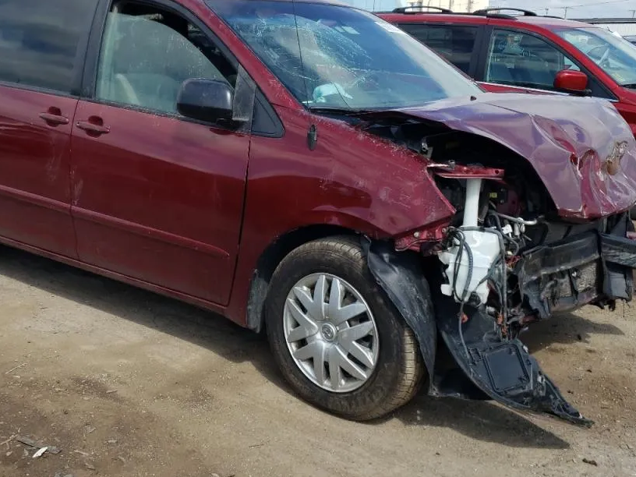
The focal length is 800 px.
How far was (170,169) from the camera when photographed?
3.87 metres

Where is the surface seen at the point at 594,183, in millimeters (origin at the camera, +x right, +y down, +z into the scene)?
(1227, -246, 3613)

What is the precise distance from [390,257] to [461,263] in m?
0.29

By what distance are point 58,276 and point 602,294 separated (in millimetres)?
3473

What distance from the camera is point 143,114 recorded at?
13.2ft

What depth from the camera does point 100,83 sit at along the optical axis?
4226 millimetres

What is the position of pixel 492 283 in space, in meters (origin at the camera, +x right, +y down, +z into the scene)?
(0.71, 0.18, 3.32)

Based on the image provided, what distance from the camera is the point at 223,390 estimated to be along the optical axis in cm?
383

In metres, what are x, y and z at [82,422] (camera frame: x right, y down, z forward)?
(-1.01, 0.79, 3.44)

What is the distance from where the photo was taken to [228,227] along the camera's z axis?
12.3ft

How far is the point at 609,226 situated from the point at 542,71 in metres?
3.40

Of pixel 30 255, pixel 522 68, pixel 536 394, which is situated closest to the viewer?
pixel 536 394

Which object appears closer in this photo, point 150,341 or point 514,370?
point 514,370

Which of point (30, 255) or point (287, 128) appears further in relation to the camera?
point (30, 255)

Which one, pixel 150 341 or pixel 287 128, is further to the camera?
pixel 150 341

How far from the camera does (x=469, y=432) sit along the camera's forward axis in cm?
354

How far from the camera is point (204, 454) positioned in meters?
3.25

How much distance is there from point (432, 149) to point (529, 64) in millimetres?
4382

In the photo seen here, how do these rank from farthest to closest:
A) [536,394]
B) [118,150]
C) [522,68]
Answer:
[522,68], [118,150], [536,394]

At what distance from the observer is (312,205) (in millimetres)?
3460

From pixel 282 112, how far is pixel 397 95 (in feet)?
2.43

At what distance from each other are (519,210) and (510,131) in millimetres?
440

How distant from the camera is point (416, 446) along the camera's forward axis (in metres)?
3.40
